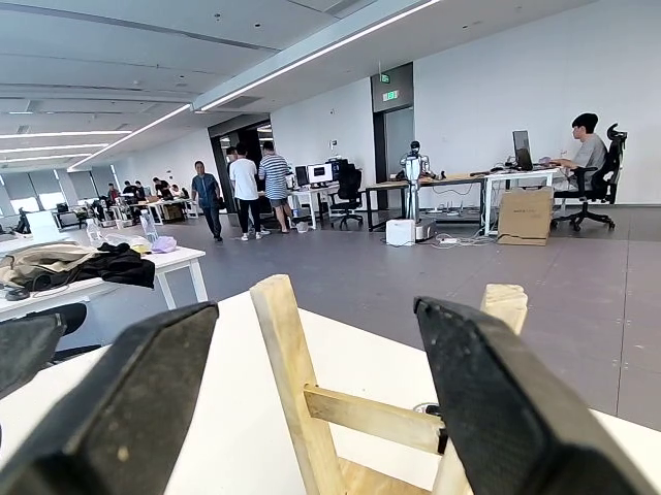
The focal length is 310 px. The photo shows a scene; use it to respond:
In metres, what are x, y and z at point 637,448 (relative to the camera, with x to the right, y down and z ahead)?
(0.295, 0.162, 0.287)

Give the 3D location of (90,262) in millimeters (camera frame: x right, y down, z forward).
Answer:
(-841, -49, 1130)

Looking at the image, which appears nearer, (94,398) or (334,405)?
(94,398)

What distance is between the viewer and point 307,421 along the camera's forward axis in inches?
7.93

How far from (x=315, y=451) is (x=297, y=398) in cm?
4.5

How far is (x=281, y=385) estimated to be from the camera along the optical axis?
0.194 m

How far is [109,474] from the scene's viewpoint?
0.048 metres

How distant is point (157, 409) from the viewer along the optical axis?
0.064 m

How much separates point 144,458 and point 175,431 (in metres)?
0.012

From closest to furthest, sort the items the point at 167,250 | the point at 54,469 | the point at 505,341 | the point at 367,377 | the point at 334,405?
1. the point at 54,469
2. the point at 505,341
3. the point at 334,405
4. the point at 367,377
5. the point at 167,250

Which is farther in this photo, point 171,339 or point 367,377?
point 367,377

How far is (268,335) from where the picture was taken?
0.597 ft

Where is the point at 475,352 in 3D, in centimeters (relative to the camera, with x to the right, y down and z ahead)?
(3.2, 1.6, 6.6)

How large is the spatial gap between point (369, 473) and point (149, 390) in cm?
28.7

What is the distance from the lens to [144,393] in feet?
0.198

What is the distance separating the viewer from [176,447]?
0.069 metres

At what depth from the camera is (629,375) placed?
120.8 centimetres

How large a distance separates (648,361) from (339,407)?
5.606 feet

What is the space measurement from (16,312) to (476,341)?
1359mm

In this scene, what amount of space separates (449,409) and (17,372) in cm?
19.9

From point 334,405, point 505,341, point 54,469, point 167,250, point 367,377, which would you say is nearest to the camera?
point 54,469

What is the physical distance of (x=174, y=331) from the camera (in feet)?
0.243

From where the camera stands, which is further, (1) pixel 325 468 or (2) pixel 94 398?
(1) pixel 325 468
